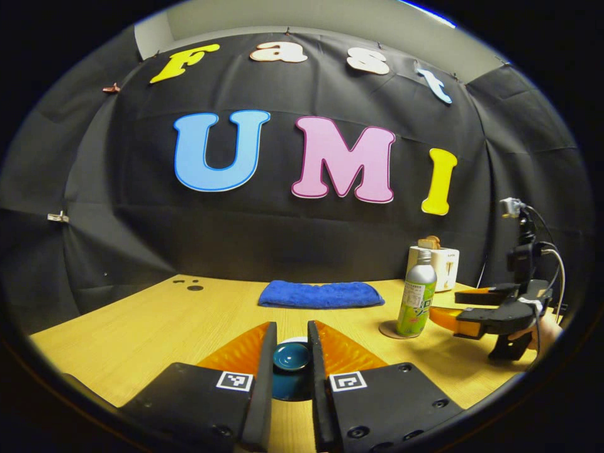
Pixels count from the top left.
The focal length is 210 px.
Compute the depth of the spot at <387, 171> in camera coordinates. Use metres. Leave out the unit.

0.649

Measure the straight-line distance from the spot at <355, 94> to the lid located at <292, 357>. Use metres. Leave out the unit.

0.870

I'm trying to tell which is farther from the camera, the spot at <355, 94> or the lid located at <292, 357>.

spot at <355, 94>

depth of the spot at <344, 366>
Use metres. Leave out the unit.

0.076

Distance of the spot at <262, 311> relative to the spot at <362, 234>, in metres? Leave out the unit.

0.438

